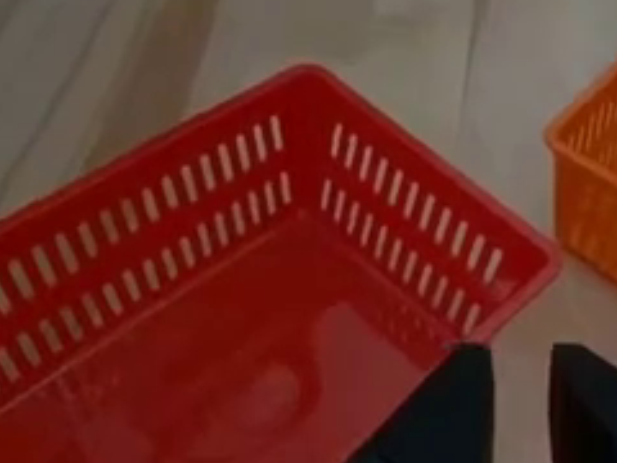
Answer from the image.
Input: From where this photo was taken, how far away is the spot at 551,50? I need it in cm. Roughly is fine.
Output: 38
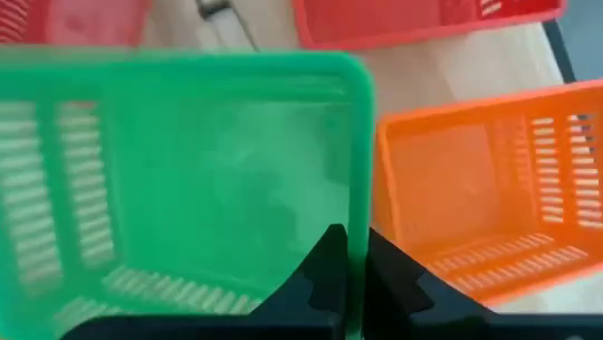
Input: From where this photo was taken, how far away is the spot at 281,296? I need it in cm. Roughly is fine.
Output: 6
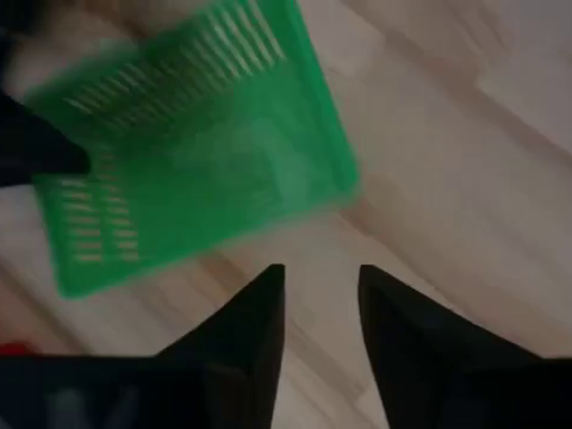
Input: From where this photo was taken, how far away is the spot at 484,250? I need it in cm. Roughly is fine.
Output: 29
